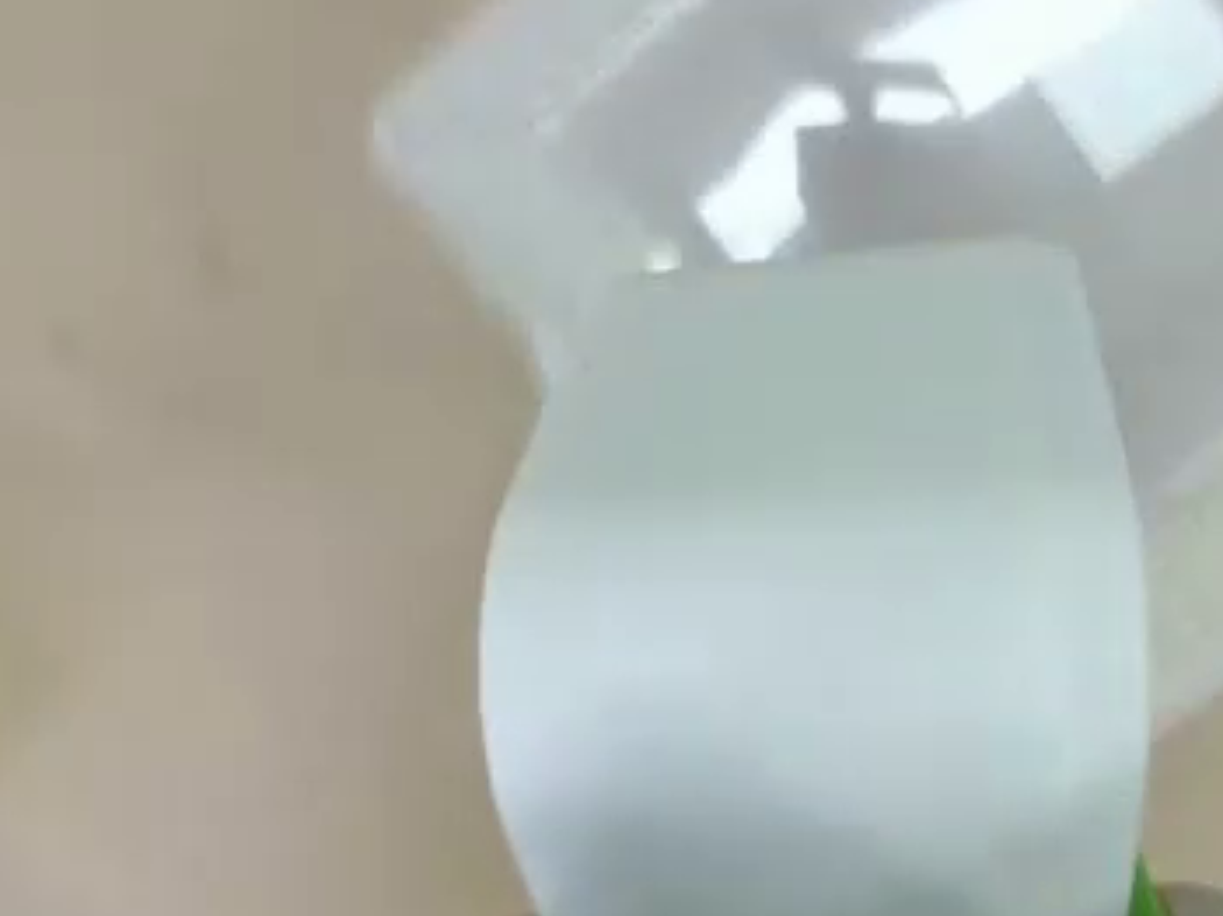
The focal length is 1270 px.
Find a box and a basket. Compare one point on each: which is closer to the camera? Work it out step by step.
Box: pixel (822, 648), depth ≈ 7.9 cm
Basket: pixel (693, 82), depth ≈ 31.9 cm
Compare the depths: 7.9 < 31.9
Closer to the camera: box
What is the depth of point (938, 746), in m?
0.079
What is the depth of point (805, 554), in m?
0.080
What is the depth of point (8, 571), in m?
0.372
